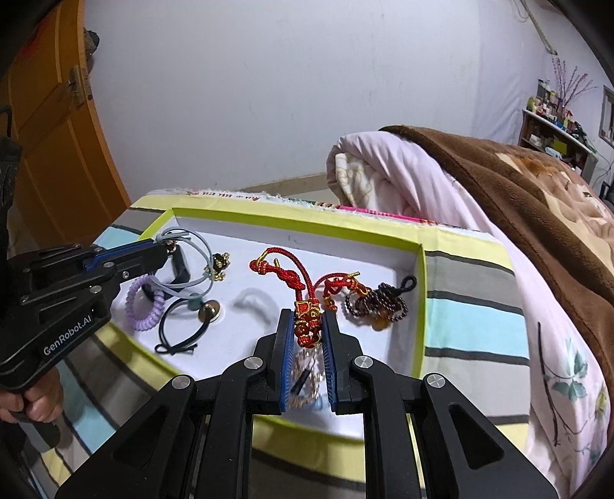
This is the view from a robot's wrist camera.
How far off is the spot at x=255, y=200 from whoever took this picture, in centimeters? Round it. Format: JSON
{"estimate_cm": 30}
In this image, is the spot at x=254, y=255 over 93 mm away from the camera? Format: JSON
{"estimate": true}
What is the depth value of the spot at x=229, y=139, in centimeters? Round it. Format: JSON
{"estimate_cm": 100}
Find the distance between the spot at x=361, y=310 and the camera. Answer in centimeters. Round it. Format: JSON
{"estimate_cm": 17}
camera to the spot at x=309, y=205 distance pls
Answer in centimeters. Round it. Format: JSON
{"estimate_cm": 27}
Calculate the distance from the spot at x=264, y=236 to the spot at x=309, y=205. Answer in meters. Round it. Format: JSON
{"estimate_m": 0.07}
